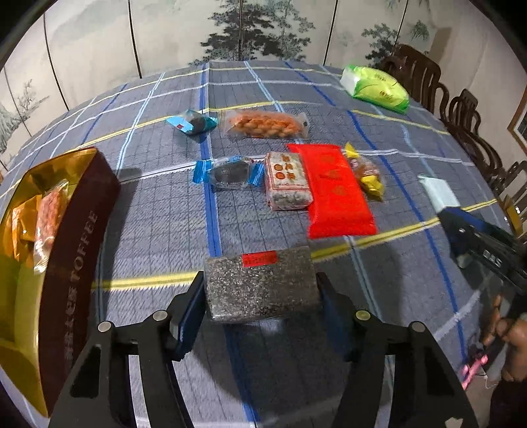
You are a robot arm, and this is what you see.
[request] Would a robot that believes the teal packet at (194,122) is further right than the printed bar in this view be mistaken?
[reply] yes
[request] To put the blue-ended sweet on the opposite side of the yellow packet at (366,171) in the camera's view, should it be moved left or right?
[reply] right
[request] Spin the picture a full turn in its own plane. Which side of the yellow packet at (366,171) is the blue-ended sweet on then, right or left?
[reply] left
